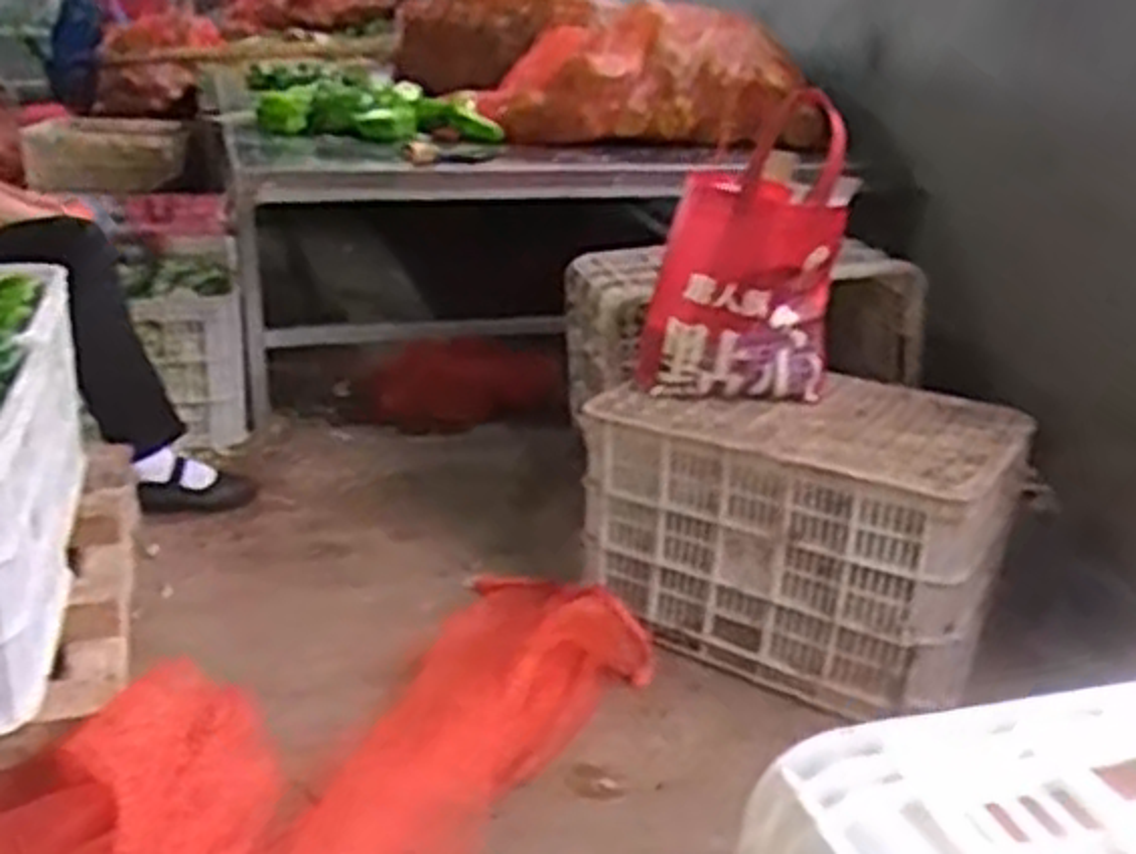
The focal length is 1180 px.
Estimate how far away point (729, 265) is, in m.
1.50
